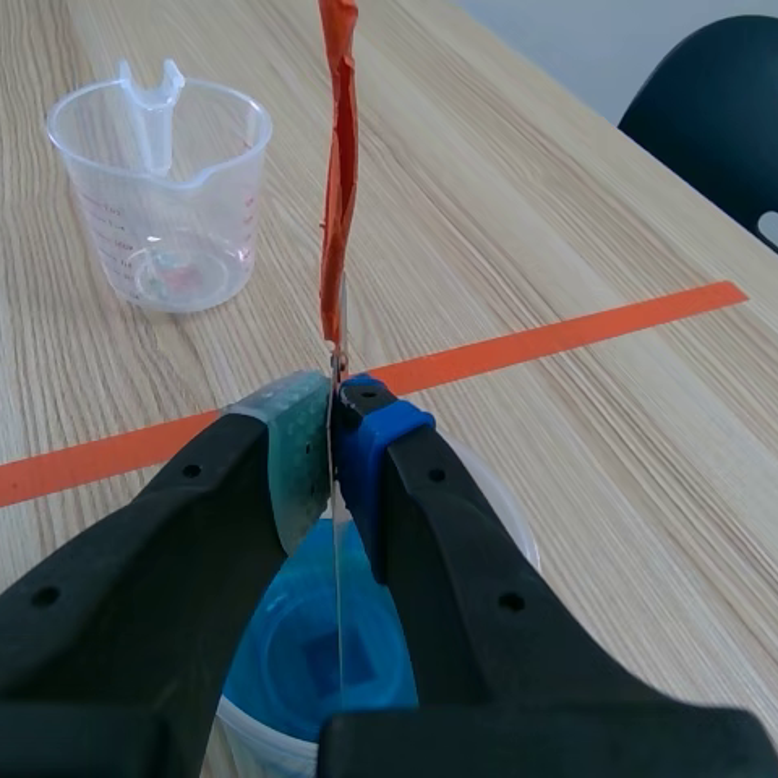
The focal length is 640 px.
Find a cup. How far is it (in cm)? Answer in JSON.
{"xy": [166, 185], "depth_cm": 25.5}
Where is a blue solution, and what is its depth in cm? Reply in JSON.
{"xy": [305, 649], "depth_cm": 21.9}
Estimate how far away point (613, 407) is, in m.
0.325
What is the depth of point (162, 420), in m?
0.283
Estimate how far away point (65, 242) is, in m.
0.352
